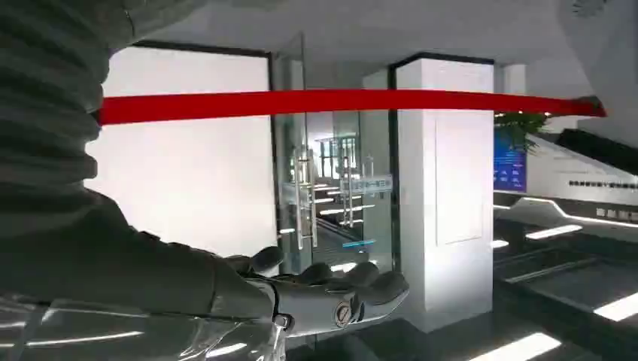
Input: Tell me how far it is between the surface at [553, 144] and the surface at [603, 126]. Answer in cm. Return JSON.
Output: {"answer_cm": 13.9}
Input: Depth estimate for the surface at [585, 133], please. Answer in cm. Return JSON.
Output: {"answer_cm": 100.0}
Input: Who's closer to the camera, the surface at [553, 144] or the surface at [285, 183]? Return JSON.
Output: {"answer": "surface at [553, 144]"}
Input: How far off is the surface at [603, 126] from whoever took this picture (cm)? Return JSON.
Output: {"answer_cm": 97.3}
